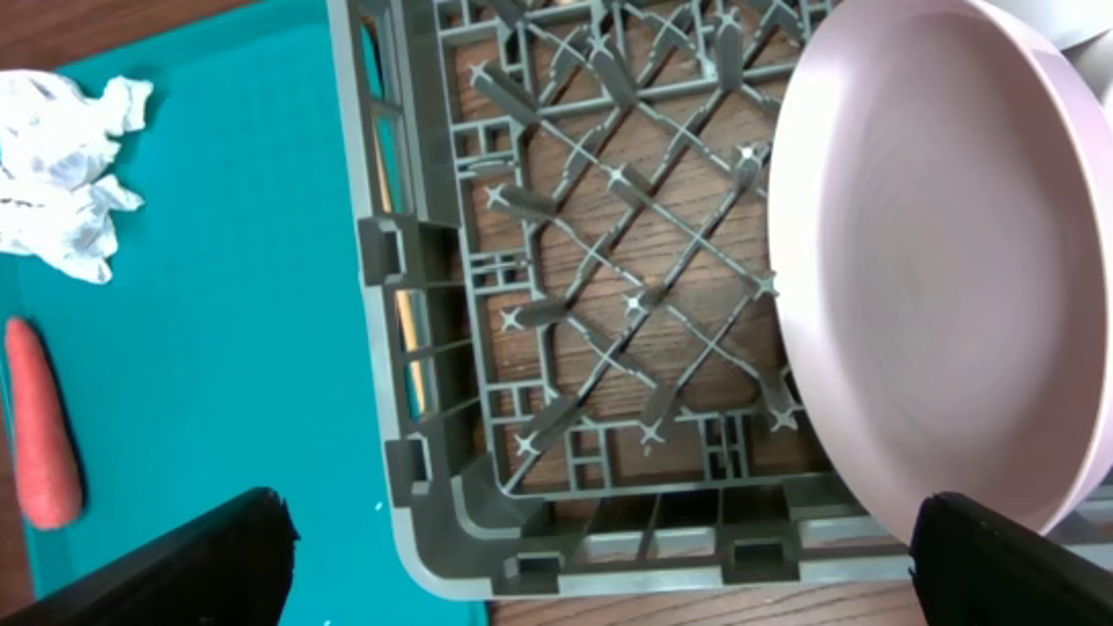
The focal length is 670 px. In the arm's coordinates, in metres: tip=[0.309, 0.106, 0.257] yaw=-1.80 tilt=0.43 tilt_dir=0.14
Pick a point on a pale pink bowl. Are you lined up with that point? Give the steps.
Pale pink bowl: at (956, 224)
Spot straight below the gripper: (686, 338)
Error right in the picture ≈ 0.093 m
Error up in the picture ≈ 0.052 m
Picture right, in the arm's axes = (cos(yaw), sin(yaw)) = (cos(-1.80), sin(-1.80)) = (-0.227, -0.974)
Picture up, in the arm's axes = (-sin(yaw), cos(yaw)) = (0.974, -0.227)
Move = error right × picture right + error up × picture up = 0.093 × (-0.227, -0.974) + 0.052 × (0.974, -0.227) = (0.030, -0.102) m
Target = tip + move = (0.309, 0.106) + (0.030, -0.102) = (0.339, 0.004) m
Length of the move = √(0.030² + (-0.102)²) = 0.106 m
Lined up (within 0.02 m)? 0.106 ≥ 0.02, so no
